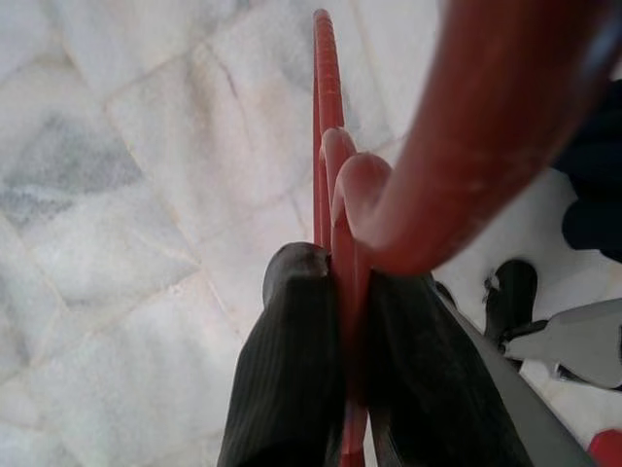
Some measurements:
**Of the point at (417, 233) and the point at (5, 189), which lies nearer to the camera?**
the point at (417, 233)

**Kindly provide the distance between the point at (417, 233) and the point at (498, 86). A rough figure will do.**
3 centimetres

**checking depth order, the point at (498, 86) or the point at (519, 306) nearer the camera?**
the point at (498, 86)

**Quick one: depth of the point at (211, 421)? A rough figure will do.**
73 centimetres

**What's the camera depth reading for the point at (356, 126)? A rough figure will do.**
64 centimetres

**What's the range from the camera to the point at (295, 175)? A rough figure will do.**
65 centimetres

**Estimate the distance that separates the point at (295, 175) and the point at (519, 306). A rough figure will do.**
42 centimetres

